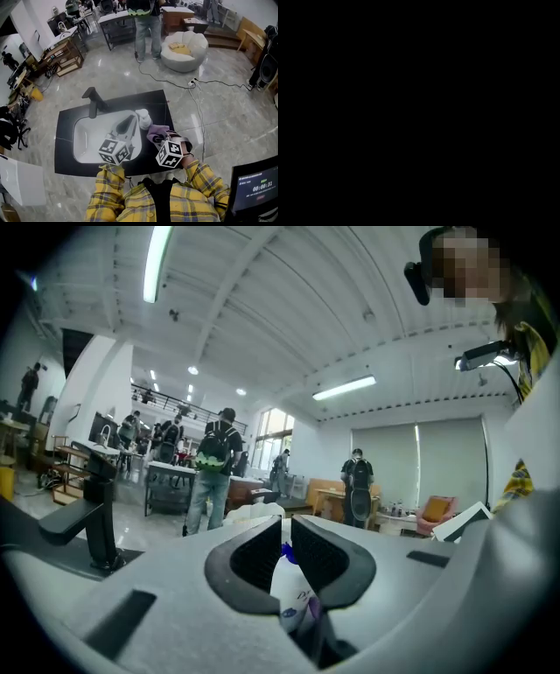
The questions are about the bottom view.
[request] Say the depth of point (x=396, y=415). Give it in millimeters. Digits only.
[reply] 2699
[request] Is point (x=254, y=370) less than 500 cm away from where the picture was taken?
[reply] Yes
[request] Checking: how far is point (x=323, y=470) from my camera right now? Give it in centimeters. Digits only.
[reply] 403.6
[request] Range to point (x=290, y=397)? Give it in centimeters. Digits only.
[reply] 332.2
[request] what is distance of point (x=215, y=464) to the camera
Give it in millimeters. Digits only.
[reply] 1202
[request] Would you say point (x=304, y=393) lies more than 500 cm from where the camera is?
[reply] No
